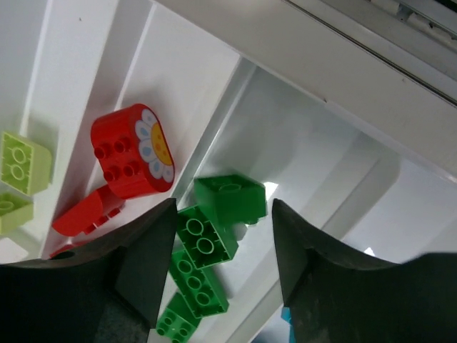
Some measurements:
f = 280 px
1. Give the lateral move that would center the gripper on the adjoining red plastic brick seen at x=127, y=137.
Just about 6.2 centimetres to the left.
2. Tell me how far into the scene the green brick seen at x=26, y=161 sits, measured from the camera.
The green brick seen at x=26, y=161 sits about 23.0 centimetres away.
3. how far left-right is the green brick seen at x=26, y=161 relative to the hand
About 16.8 centimetres to the left, I think.
